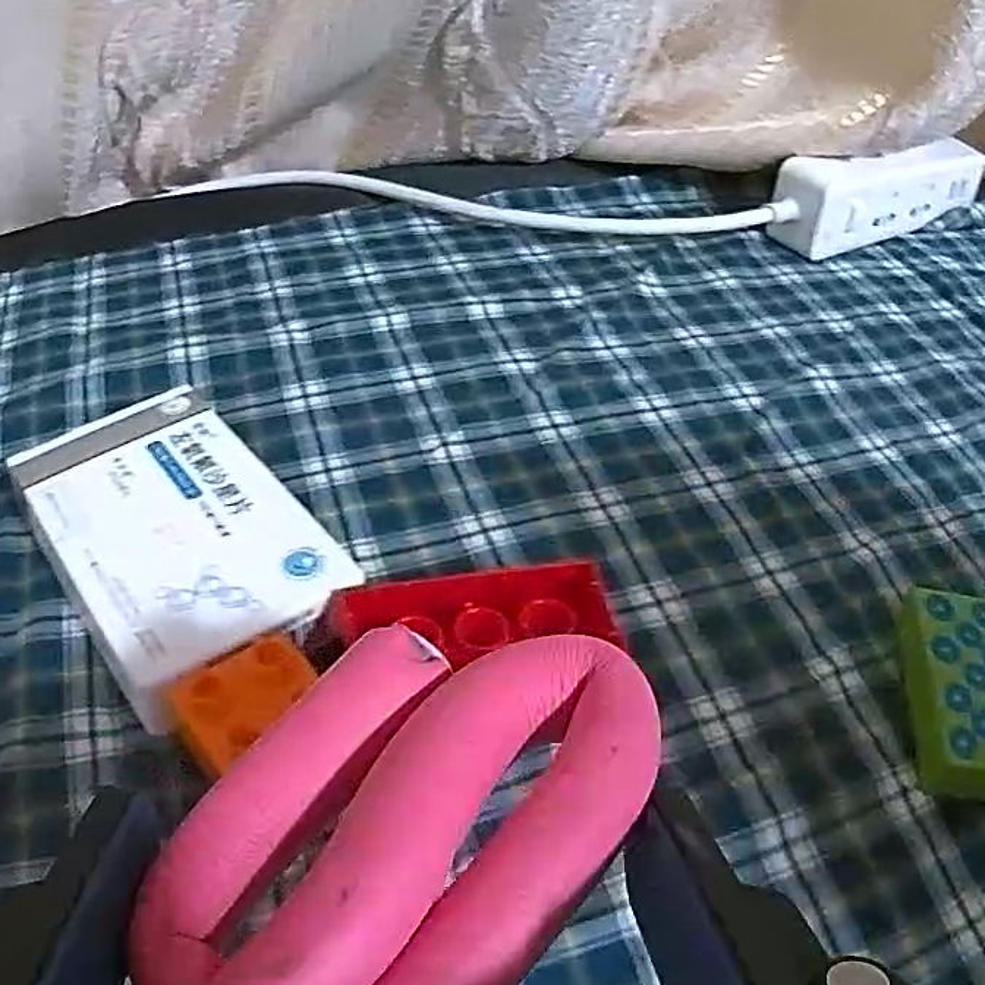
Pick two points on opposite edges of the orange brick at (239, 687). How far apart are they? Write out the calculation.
True span ≈ 3.4 cm
Edges: (182, 742), (289, 640)
Span in pixels = √((289 - 182)² + (742 - 640)²) = 148 px
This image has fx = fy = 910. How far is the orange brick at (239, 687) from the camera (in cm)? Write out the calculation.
Distance = focal length · true span / span in pixels = 910 · 3.4 / 148 = 20.9 cm
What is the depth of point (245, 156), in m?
0.403
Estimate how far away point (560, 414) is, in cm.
29.7
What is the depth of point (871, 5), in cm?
33.9
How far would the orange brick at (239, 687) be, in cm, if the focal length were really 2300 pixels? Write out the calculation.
Distance = focal length · true span / span in pixels = 2300 · 3.4 / 148 = 52.8 cm
